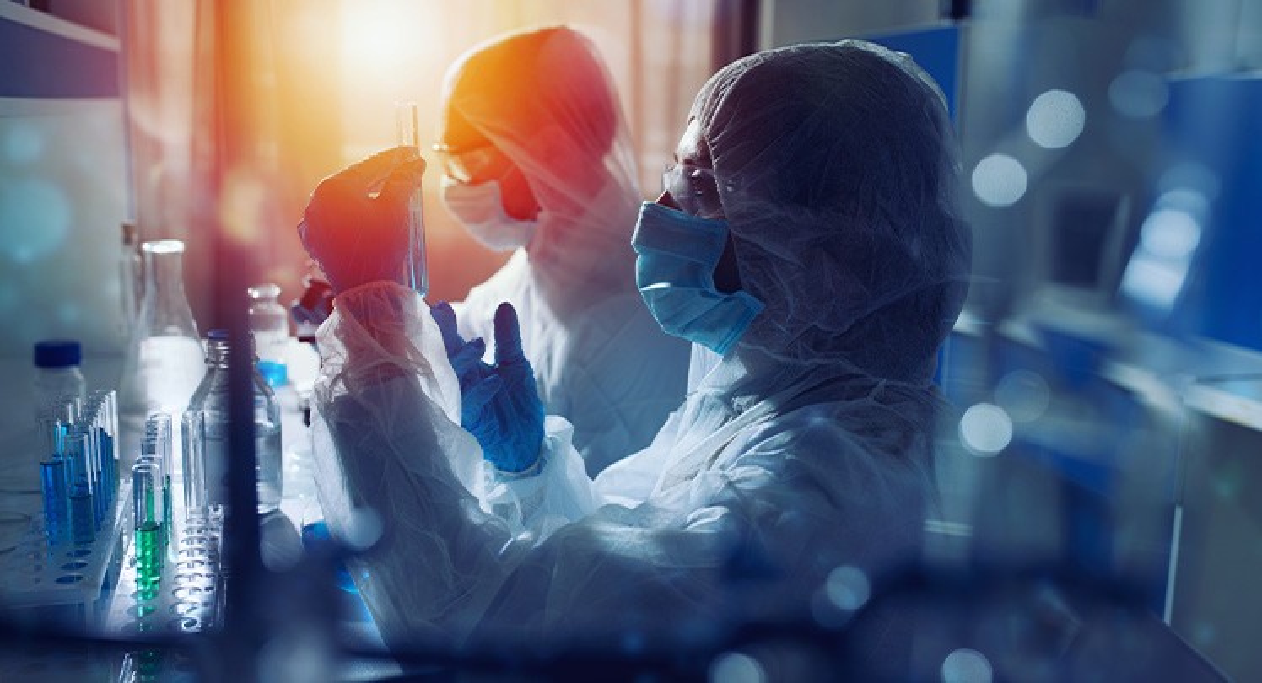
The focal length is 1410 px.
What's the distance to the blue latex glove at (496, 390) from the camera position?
116.4 cm
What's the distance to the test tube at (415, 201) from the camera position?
107.9 cm
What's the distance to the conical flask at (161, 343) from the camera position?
148.8 cm
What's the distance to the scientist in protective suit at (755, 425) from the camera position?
100.4 cm
